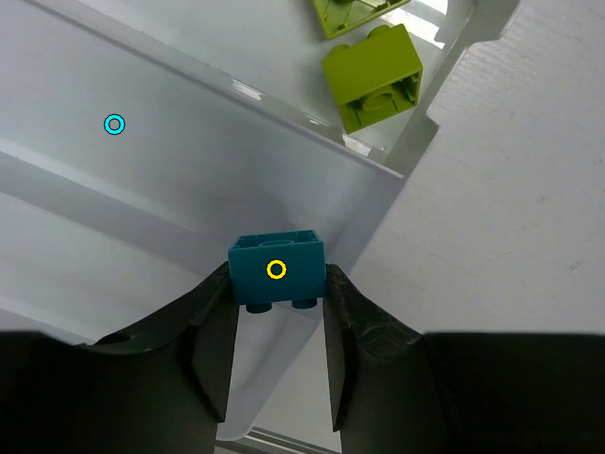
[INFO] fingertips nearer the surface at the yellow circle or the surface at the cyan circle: surface at the yellow circle
